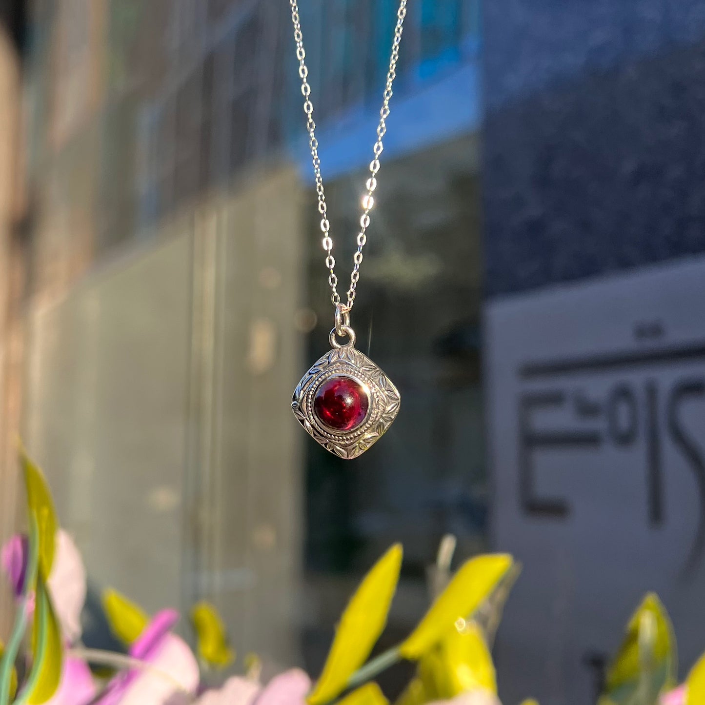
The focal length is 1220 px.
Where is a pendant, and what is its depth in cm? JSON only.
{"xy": [345, 397], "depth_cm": 19.4}
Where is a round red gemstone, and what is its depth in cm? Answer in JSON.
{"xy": [341, 403], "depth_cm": 19.4}
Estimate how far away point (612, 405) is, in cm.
28.4
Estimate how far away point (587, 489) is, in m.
0.289
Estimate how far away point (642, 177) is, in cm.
28.3
